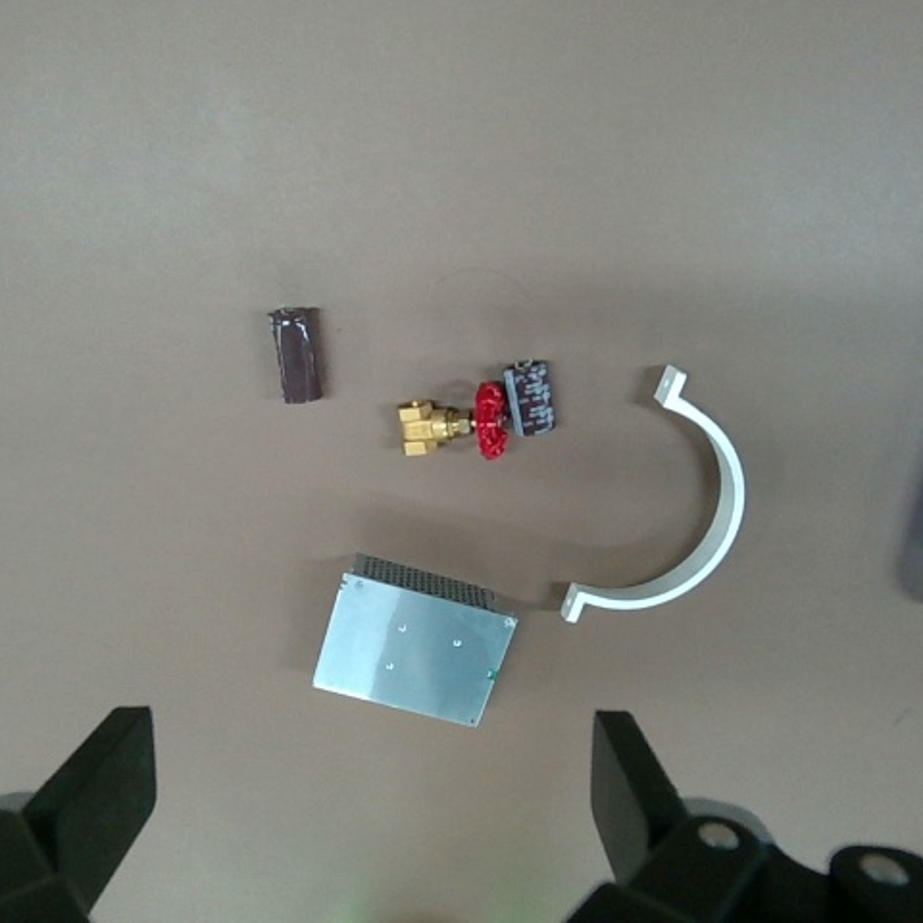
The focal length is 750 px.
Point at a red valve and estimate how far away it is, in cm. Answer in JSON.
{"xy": [493, 402], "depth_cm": 49.1}
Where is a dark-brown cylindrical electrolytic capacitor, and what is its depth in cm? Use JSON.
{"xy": [295, 325], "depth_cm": 49.1}
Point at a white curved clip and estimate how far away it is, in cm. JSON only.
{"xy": [702, 562], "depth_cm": 54.3}
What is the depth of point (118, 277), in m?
0.505
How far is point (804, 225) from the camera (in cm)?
49.4
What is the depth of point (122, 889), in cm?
66.2
